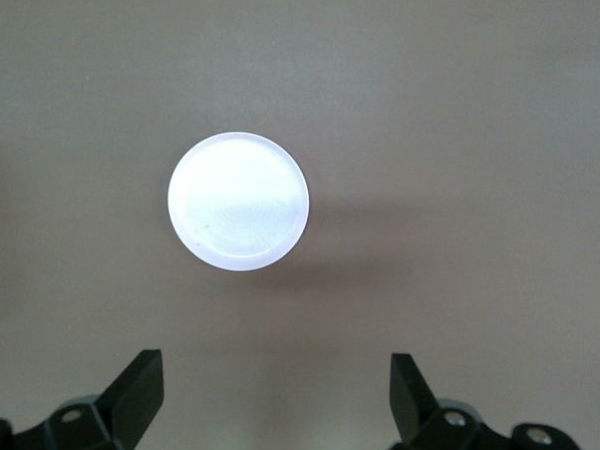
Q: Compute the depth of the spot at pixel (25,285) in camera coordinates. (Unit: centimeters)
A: 54.7 centimeters.
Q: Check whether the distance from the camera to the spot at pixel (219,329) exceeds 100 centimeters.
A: No.
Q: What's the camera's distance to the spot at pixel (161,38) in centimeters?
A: 48.1 centimeters.
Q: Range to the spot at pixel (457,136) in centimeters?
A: 51.1 centimeters.
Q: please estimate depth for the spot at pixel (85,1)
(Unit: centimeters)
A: 47.2 centimeters.
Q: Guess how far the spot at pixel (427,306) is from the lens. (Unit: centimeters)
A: 55.9 centimeters.
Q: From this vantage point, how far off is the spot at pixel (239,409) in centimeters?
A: 59.1 centimeters.
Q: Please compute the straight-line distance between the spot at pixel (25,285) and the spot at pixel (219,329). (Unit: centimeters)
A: 27.8 centimeters.
